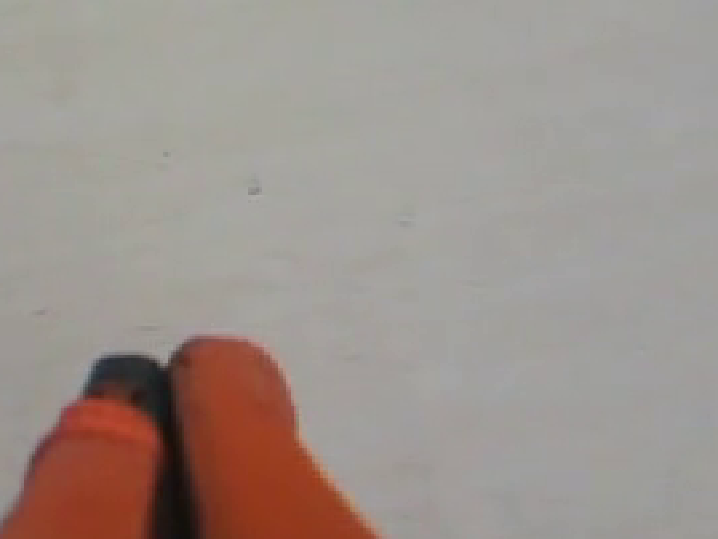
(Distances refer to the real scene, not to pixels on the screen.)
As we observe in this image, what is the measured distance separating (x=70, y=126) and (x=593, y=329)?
191mm

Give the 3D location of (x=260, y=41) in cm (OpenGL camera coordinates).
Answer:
(-3.6, 8.5, -48.8)

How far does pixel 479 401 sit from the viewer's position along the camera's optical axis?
1.199ft

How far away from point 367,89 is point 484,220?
7.7 centimetres

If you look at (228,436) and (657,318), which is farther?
(657,318)

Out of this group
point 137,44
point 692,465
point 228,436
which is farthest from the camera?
point 137,44

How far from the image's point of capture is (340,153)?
0.439 meters

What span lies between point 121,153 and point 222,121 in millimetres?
38

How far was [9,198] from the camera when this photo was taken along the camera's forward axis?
16.86 inches

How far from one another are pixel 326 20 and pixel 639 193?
141 mm

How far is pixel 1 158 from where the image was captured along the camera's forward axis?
0.444m

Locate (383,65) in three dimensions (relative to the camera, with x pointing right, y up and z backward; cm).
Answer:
(0.9, 7.3, -47.5)

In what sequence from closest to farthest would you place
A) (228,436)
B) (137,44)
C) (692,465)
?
1. (228,436)
2. (692,465)
3. (137,44)

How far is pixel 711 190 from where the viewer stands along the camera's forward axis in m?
0.422

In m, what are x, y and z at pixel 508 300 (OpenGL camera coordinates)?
(0.042, -0.008, -0.391)

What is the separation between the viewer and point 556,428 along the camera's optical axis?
359 millimetres

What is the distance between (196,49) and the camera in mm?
486

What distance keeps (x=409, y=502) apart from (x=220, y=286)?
0.299 ft

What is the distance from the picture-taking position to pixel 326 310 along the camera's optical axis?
389mm

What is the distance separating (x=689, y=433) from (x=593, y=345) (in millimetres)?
34

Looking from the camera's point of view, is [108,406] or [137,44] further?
[137,44]

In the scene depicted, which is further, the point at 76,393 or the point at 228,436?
the point at 76,393

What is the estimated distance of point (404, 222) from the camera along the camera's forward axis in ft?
1.362
